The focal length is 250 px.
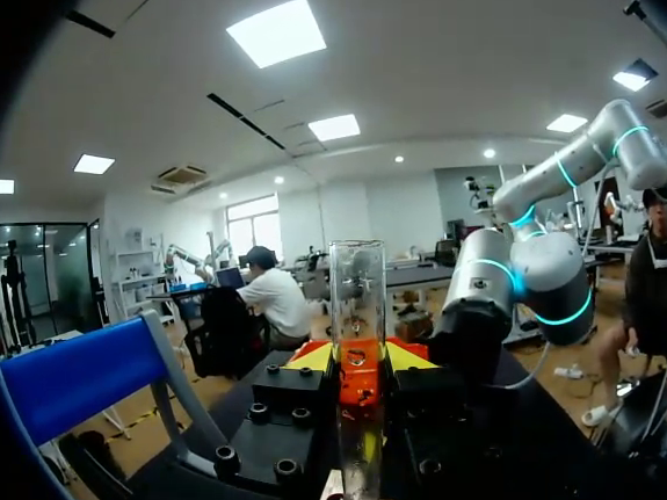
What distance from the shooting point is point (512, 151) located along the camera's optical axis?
3596 mm

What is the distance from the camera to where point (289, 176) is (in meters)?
4.619

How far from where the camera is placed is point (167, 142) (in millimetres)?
2352

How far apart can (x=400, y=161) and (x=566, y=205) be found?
4.461m

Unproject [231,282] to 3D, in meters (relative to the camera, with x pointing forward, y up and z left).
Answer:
(2.167, -0.299, 0.963)

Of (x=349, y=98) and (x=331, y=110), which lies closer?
(x=349, y=98)

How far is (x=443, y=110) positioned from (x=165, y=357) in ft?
11.342

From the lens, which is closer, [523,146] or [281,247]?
[523,146]

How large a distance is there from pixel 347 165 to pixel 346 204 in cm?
101.3

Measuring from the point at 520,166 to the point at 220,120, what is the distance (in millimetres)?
6174

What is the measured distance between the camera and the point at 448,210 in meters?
4.887

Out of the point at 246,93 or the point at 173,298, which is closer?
the point at 173,298

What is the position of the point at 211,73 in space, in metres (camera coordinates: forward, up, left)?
(1.499, 1.480, 1.077)

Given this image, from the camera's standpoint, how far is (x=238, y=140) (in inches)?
114.98

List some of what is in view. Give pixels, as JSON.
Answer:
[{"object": "test tube", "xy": [359, 311]}]

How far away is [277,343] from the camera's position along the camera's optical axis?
1.768m

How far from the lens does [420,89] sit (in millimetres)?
2147

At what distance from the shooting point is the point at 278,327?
69.83 inches
